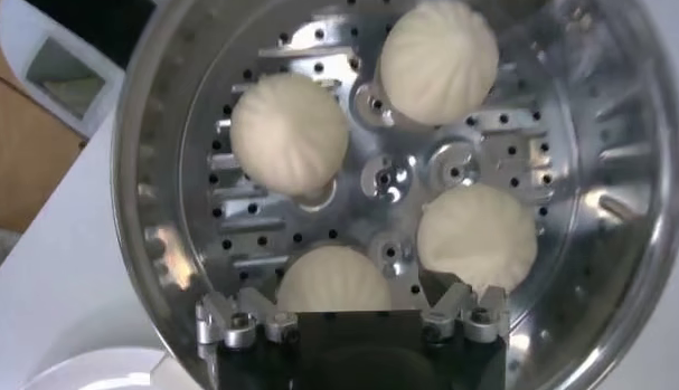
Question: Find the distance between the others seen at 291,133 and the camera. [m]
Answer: Roughly 0.217 m

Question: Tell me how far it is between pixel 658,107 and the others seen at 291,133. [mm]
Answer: Roughly 203 mm

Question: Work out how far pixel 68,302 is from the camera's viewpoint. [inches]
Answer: Roughly 15.5 in

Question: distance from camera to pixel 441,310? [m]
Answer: Roughly 0.150 m

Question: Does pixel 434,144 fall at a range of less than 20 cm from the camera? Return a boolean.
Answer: False

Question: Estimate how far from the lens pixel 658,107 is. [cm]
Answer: Roughly 19.9 cm

